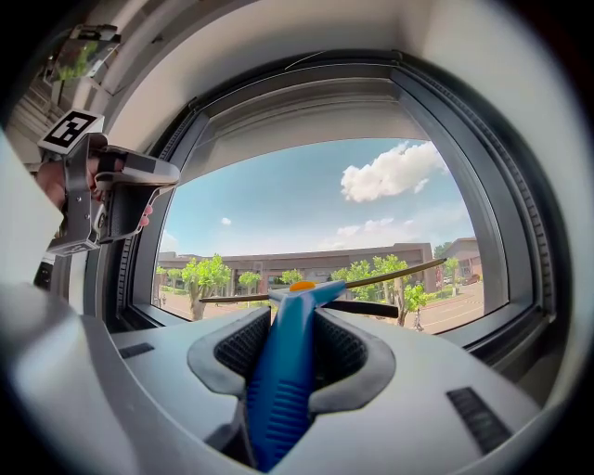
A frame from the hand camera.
| greater camera distance (point column 282, row 160, point column 296, row 329) | point column 282, row 160 |
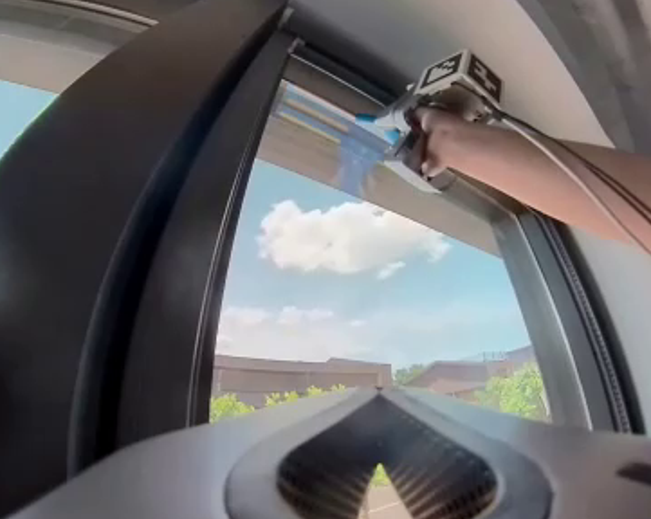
| greater camera distance (point column 388, row 245, point column 311, row 300) | point column 388, row 245 |
